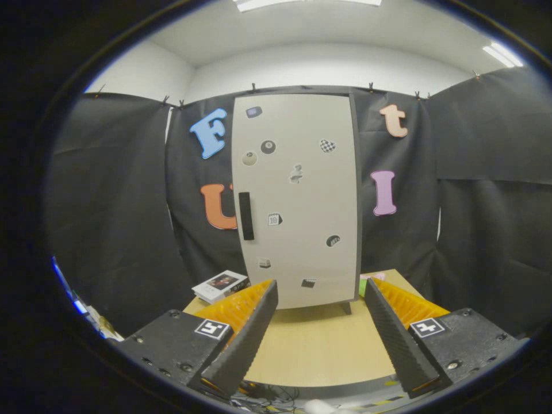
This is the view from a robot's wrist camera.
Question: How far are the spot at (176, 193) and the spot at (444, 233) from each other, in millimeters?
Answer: around 1803 millimeters

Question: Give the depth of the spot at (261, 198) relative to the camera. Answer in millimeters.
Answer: around 555 millimeters

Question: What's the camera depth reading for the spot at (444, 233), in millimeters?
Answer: around 843 millimeters

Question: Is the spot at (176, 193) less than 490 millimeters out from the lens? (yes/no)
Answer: no

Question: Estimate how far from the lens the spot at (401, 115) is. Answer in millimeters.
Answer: around 888 millimeters

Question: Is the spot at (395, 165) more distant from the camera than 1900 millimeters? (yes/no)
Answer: no

